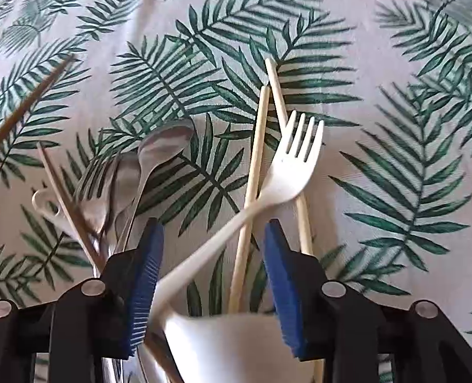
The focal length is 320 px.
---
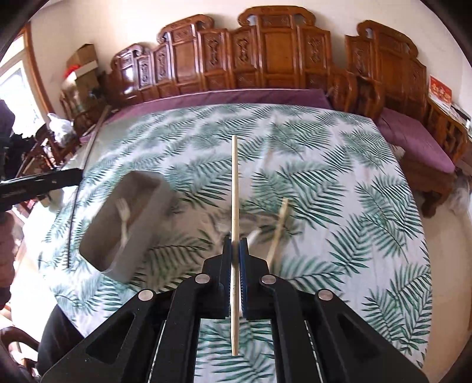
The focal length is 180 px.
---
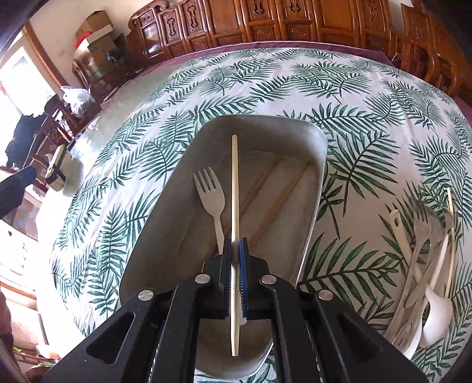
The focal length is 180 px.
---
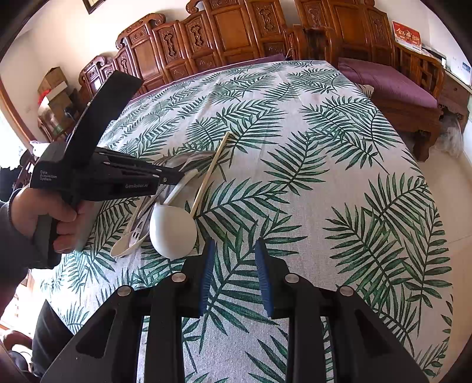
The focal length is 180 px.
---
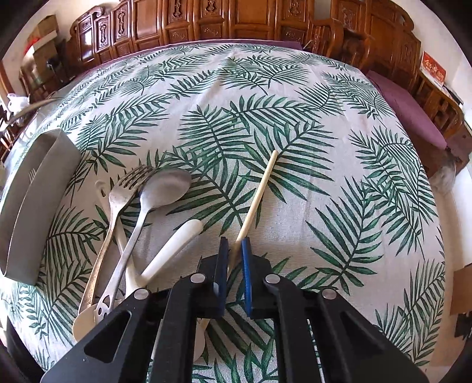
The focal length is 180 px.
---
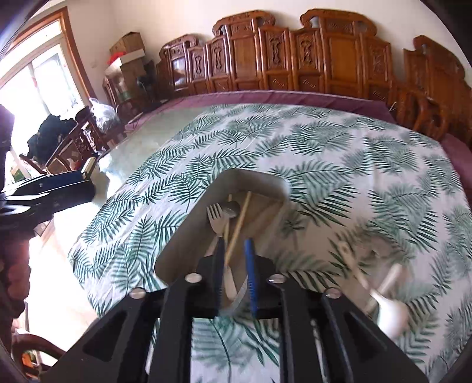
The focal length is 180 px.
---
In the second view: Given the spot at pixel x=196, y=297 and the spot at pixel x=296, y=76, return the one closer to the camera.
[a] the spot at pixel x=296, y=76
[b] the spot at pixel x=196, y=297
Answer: [b]
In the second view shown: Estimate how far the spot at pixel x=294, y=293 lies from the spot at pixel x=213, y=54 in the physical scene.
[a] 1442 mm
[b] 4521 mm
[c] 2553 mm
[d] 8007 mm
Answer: [a]
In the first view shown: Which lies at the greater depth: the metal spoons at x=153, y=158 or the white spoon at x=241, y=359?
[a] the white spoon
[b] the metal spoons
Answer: [b]
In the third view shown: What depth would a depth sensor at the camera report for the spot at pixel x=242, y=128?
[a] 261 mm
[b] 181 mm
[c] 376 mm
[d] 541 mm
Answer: [b]
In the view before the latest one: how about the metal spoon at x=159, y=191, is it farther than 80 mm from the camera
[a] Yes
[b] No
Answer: [a]
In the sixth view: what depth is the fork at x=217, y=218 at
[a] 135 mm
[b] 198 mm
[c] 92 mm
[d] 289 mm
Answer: [d]
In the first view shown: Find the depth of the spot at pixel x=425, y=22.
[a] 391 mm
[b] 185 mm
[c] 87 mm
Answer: [b]
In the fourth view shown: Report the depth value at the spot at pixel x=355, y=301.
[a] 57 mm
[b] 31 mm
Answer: [a]
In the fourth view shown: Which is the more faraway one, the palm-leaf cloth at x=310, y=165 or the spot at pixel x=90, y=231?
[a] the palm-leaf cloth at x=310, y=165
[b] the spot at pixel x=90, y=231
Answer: [b]
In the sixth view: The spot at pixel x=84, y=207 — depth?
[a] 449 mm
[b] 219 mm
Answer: [a]
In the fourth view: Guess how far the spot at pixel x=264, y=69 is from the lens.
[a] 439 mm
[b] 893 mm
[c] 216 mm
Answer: [a]
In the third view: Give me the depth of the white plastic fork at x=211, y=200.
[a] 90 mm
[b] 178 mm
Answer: [b]
